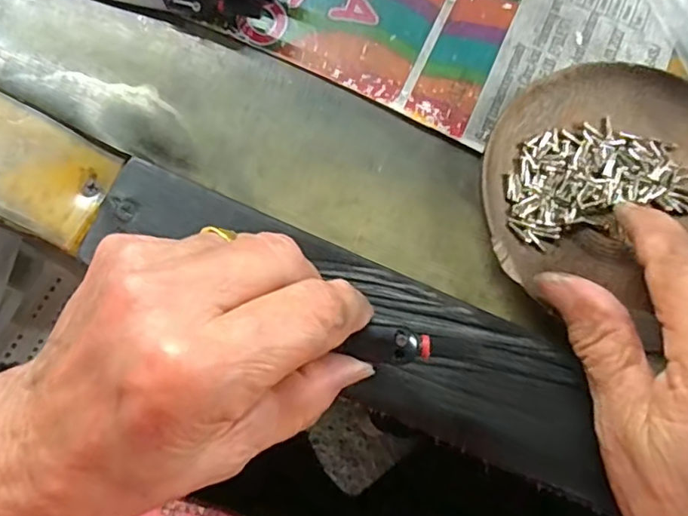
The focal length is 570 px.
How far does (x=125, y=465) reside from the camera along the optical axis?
0.14m

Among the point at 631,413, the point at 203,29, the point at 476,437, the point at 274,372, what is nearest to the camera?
the point at 274,372

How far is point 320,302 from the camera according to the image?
0.509 feet

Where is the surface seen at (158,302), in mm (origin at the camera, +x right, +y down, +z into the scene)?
(-46, 11, 136)

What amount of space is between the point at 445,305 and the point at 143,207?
0.401 feet

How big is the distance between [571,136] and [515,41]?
5.3 centimetres

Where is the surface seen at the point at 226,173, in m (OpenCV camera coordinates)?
(-0.049, -0.036, 0.232)

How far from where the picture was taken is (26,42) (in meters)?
0.23

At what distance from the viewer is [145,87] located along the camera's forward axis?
0.758 feet

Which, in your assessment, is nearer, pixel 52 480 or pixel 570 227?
pixel 52 480

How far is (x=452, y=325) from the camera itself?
224 mm

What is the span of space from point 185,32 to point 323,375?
0.544 ft

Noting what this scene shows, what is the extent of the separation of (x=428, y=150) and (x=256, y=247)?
11.3 centimetres

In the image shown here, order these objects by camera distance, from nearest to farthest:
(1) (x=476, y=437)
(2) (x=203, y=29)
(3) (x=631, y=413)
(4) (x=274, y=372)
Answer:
(4) (x=274, y=372)
(3) (x=631, y=413)
(1) (x=476, y=437)
(2) (x=203, y=29)

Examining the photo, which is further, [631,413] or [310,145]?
[310,145]

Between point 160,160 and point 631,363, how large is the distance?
185mm

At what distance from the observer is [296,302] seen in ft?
0.50

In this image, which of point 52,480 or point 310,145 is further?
point 310,145

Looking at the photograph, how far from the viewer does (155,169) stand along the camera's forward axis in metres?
0.22

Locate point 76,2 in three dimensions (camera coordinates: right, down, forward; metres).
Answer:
(-0.121, -0.115, 0.237)

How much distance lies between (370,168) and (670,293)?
0.11 m

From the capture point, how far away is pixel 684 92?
0.25 metres

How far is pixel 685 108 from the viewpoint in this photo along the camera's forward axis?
0.834 ft
